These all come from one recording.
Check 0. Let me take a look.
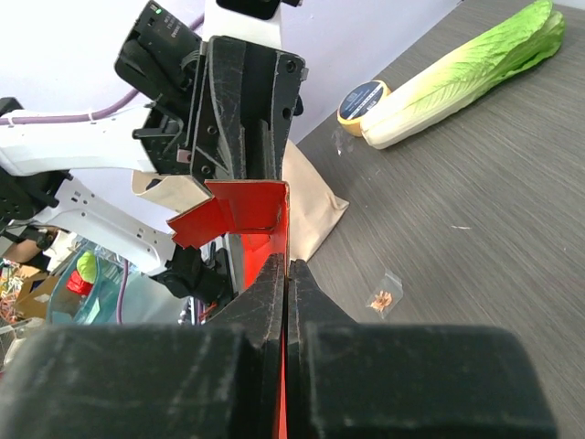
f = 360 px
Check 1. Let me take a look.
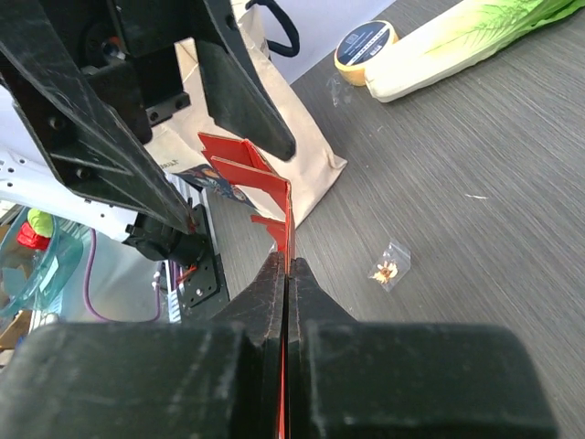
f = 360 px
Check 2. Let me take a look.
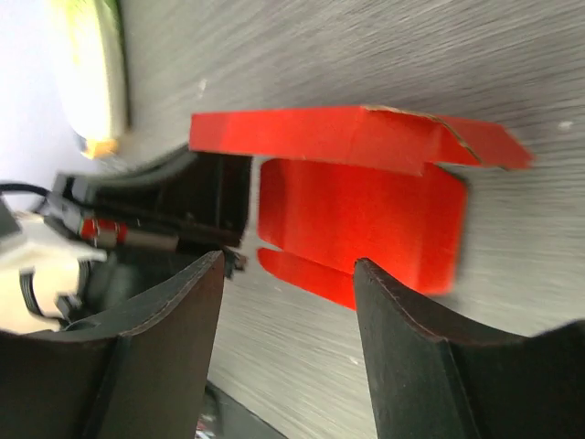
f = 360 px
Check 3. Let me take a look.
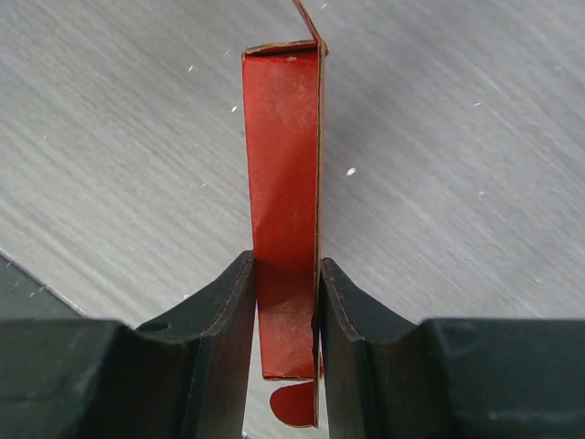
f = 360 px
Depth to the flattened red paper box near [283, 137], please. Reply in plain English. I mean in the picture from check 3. The flattened red paper box near [283, 137] lies at roughly 112 millimeters from the camera.
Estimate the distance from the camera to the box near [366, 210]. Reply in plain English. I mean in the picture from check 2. The box near [366, 210] appears at a camera distance of 225 millimeters.
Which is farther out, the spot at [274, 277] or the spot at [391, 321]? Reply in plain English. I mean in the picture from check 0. Of the spot at [274, 277] and the spot at [391, 321], the one farther from the camera is the spot at [391, 321].
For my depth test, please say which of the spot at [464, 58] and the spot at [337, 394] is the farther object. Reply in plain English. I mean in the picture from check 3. From the camera's viewpoint, the farther of the spot at [464, 58] and the spot at [337, 394] is the spot at [464, 58].
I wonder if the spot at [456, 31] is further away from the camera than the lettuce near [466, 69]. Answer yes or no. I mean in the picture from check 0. Yes.
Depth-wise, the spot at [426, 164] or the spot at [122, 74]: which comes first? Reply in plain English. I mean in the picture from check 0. Of the spot at [426, 164] and the spot at [122, 74], the shallower in depth is the spot at [122, 74].
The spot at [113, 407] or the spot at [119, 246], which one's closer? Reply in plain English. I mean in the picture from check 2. Comparing the spot at [119, 246] with the spot at [113, 407], the nearer to the camera is the spot at [113, 407].
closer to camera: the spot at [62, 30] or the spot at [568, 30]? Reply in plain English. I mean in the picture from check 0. When the spot at [62, 30] and the spot at [568, 30] are compared by distance to the camera, the closer is the spot at [568, 30].
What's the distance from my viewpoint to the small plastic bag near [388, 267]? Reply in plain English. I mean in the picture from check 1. The depth at the small plastic bag near [388, 267] is 444 millimeters.
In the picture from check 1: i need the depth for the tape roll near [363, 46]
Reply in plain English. In camera coordinates, the tape roll near [363, 46] has a depth of 586 millimeters.
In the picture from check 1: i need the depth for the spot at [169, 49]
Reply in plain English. The depth at the spot at [169, 49] is 213 millimeters.
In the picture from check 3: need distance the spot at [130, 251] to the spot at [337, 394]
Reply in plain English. The spot at [130, 251] and the spot at [337, 394] sit about 199 millimeters from each other.
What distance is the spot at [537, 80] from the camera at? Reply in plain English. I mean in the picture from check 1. The distance between the lens and the spot at [537, 80] is 443 millimeters.
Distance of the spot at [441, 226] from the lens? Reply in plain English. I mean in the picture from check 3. The estimated depth of the spot at [441, 226] from the camera is 224 millimeters.
